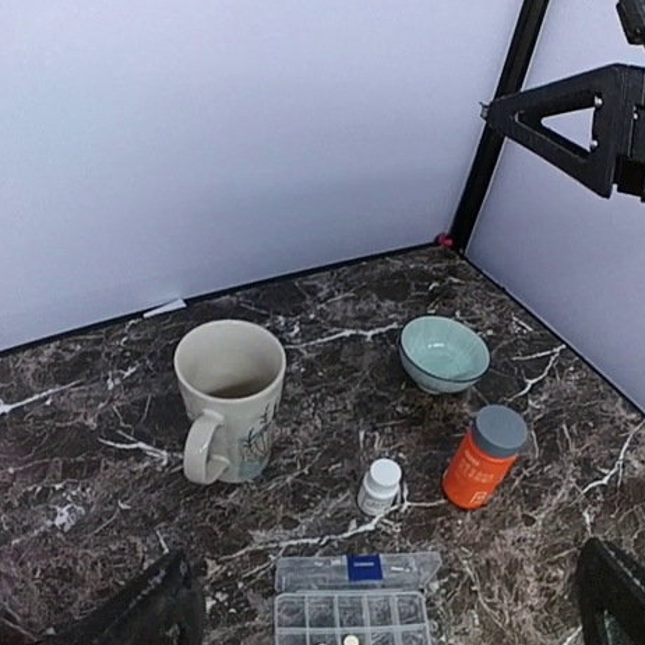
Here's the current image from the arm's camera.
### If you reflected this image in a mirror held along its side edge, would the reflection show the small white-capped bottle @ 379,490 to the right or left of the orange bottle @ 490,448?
Right

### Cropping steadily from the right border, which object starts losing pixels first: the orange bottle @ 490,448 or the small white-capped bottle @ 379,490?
The orange bottle

